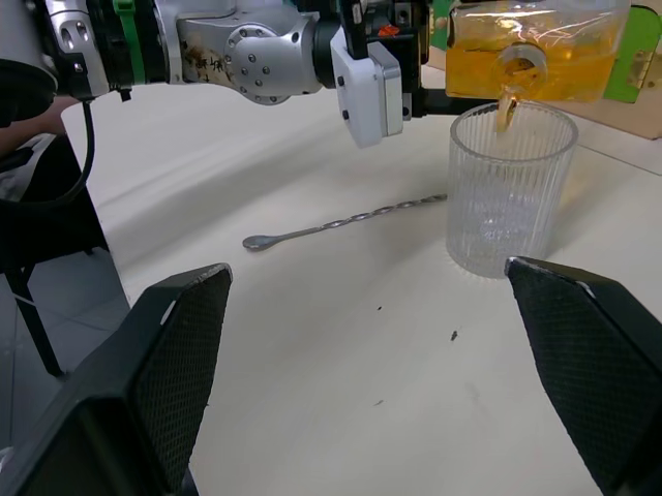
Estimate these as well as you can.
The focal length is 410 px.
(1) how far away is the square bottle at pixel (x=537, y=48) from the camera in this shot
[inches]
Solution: It's 8.6 inches away.
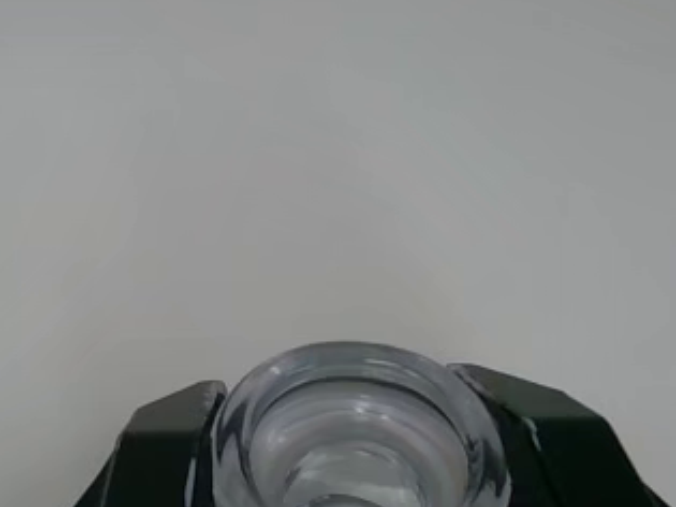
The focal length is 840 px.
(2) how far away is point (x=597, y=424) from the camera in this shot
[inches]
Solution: It's 3.0 inches away.
